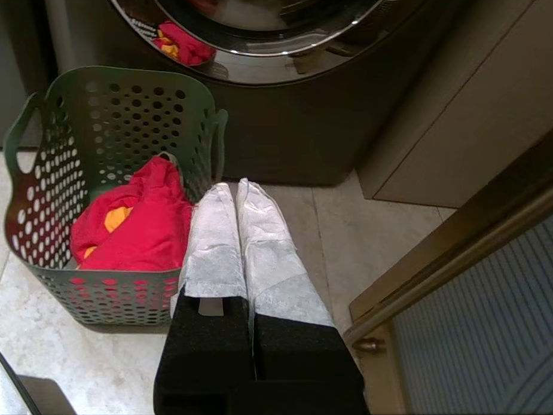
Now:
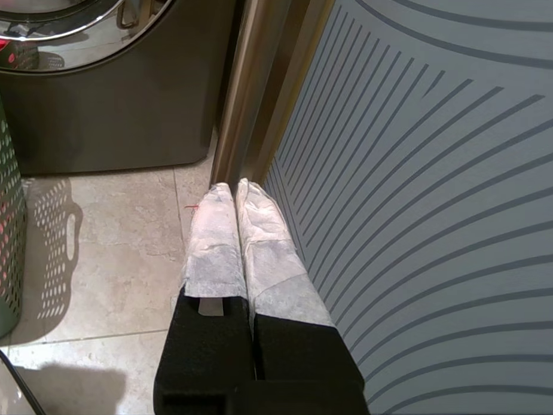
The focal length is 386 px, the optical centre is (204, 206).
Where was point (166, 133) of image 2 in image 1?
[322, 154]
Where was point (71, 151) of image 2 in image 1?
[229, 158]
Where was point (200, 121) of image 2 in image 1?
[358, 148]
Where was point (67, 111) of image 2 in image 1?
[245, 122]
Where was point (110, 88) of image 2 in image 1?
[294, 107]
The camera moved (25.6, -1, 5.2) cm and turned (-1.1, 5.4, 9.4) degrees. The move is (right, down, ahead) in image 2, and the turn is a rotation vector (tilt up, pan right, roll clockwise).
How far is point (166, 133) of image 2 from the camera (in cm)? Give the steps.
In image 1: (322, 154)
Lens distortion: small
Without the rotation = (322, 154) rotated by (1.1, -5.4, -9.4) degrees = (273, 132)
Disparity in x = 273 - 166 = 107 px
Pixels from centre = 273 - 204 = 69 px
Depth = (focal length * move right - pixels from centre * move ahead) / disparity = (386 * 25.6 - 69 * 5.2) / 107 = (9881.6 - 358.8) / 107 = 9522.8 / 107 = 89.0 cm
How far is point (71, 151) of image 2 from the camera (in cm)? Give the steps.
In image 1: (229, 158)
Lens distortion: small
Without the rotation = (229, 158) rotated by (1.1, -5.4, -9.4) degrees = (184, 150)
Disparity in x = 184 - 71 = 113 px
Pixels from centre = 184 - 204 = -20 px
Depth = (focal length * move right - pixels from centre * move ahead) / disparity = (386 * 25.6 - (-20) * 5.2) / 113 = (9881.6 - (-104)) / 113 = 9985.6 / 113 = 88.4 cm
